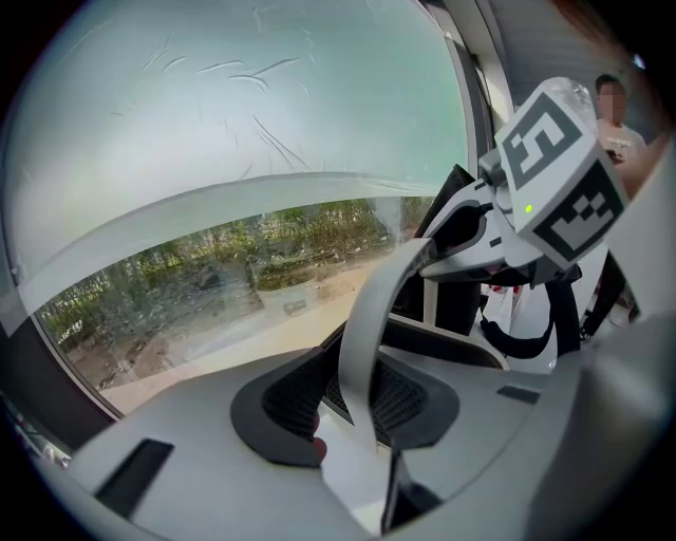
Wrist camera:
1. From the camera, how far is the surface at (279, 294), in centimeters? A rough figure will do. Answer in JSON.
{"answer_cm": 41}
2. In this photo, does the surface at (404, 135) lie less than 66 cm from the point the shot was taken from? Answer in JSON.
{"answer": true}
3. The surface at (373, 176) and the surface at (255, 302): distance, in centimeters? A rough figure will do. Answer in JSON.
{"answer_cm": 41}
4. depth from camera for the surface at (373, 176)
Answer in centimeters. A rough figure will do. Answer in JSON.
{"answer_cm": 30}
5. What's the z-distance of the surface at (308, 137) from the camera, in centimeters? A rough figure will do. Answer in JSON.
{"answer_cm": 20}
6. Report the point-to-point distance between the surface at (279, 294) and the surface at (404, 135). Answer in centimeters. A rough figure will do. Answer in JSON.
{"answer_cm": 53}
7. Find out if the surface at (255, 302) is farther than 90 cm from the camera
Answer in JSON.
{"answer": false}
